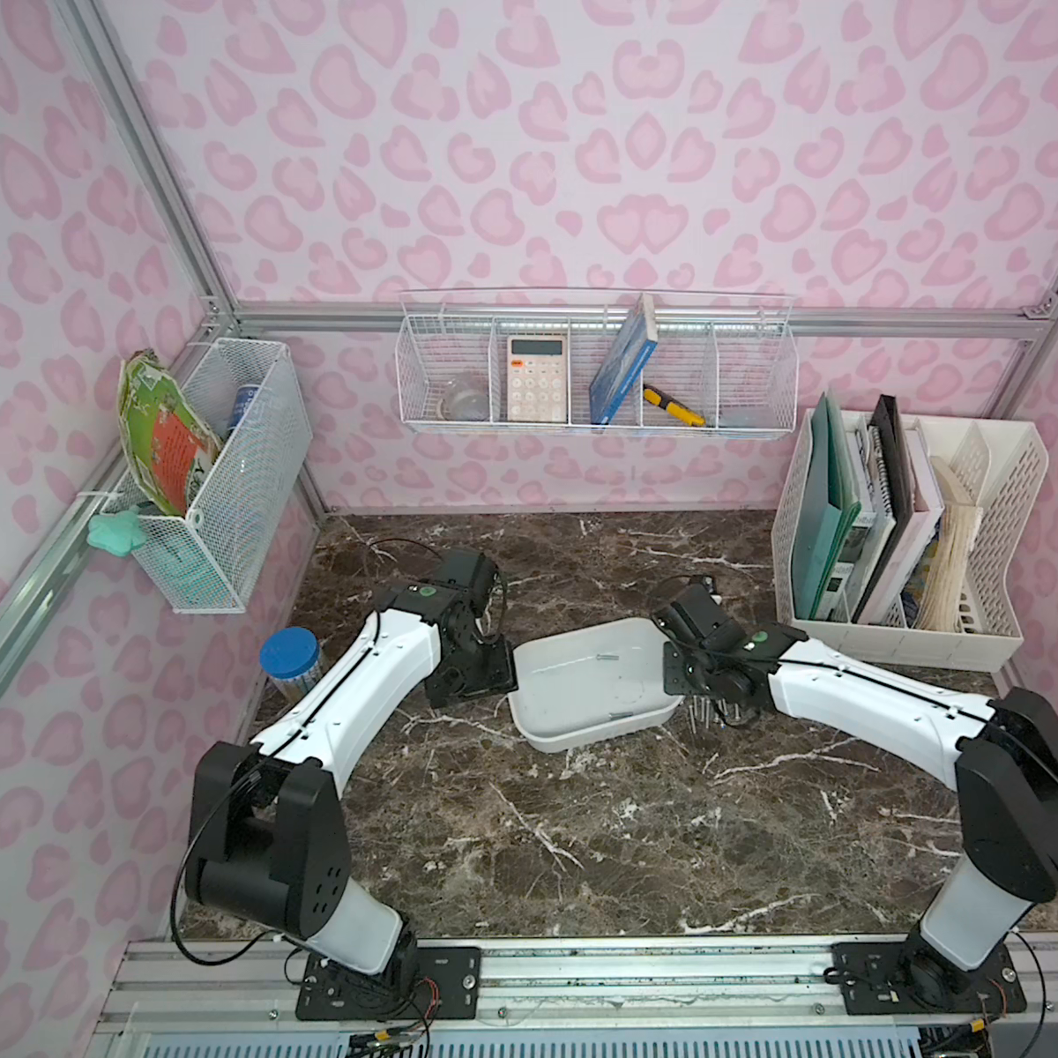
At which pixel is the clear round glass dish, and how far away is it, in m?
(465, 405), 0.956 m
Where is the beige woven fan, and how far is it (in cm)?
(961, 519), 91.5 cm
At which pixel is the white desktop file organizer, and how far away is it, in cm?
(897, 532), 82.9 cm
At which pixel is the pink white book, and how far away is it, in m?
(924, 512), 0.804 m
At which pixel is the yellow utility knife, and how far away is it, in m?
(660, 399), 0.999 m
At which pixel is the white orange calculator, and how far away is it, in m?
(536, 368), 0.966 m
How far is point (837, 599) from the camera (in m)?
1.01
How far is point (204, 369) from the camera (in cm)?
87.0
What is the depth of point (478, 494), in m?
1.25
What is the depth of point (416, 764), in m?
0.92
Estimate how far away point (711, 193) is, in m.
0.86
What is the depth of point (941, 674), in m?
1.00
